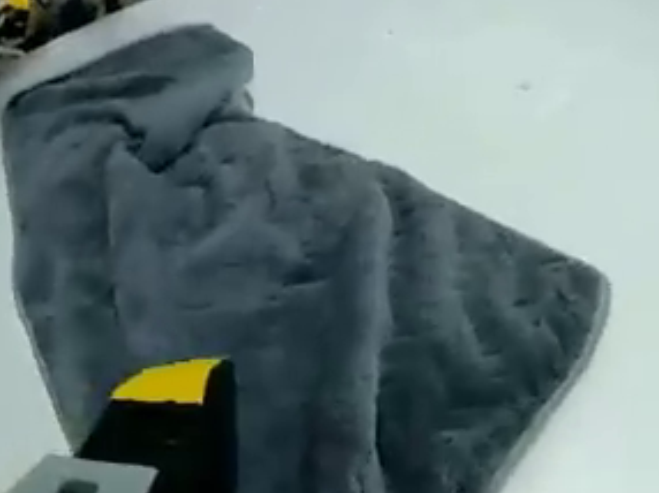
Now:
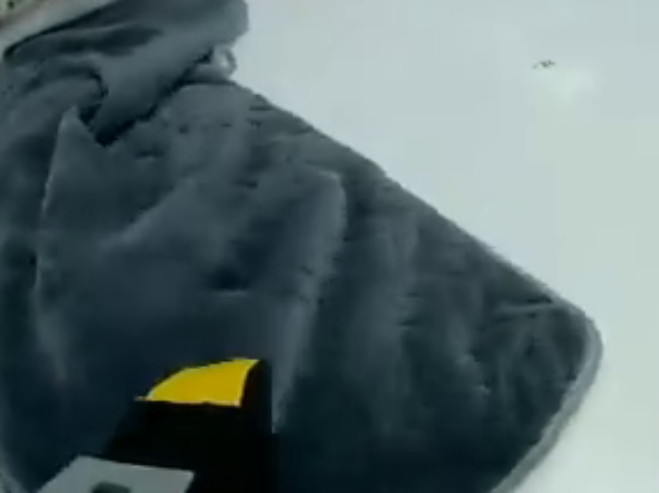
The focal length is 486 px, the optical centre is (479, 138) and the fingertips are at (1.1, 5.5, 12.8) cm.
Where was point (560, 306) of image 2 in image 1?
[574, 262]
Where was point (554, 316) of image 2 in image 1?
[571, 269]
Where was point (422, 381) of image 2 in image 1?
[482, 329]
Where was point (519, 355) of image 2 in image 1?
[552, 301]
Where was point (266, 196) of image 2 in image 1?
[323, 206]
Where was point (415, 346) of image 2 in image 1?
[471, 305]
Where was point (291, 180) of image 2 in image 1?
[343, 191]
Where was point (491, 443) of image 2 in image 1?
[543, 367]
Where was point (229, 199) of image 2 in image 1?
[289, 211]
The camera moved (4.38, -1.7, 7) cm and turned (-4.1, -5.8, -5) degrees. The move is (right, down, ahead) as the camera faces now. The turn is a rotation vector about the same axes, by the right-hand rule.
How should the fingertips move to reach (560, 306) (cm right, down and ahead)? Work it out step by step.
In image 1: (574, 262)
Lens distortion: small
Without the rotation = (574, 262) rotated by (4.1, 5.8, 5) degrees = (614, 238)
Parallax in y = 238 - 306 = -68 px
Pixels from centre = 238 - 138 = 100 px
Depth = (focal length * move down - pixels from centre * move ahead) / parallax = (486 * (-1.7) - 100 * 7) / (-68) = (-826.2 - 700) / (-68) = -1526.2 / (-68) = 22.4 cm
Right of the camera: about 4.0 cm
Down from the camera: about 8.2 cm
From the fingertips = (right, down, depth) - fingertips = (4.0, 8.2, 22.4) - (1.1, 5.5, 12.8) = (2.9, 2.7, 9.6) cm
Between the fingers? no
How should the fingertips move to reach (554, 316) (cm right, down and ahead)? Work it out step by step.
In image 1: (571, 269)
Lens distortion: small
Without the rotation = (571, 269) rotated by (4.1, 5.8, 5) degrees = (611, 245)
Parallax in y = 245 - 316 = -71 px
Pixels from centre = 245 - 138 = 107 px
Depth = (focal length * move down - pixels from centre * move ahead) / parallax = (486 * (-1.7) - 107 * 7) / (-71) = (-826.2 - 749) / (-71) = -1575.2 / (-71) = 22.2 cm
Right of the camera: about 3.6 cm
Down from the camera: about 8.7 cm
From the fingertips = (right, down, depth) - fingertips = (3.6, 8.7, 22.2) - (1.1, 5.5, 12.8) = (2.5, 3.2, 9.4) cm
Between the fingers? no
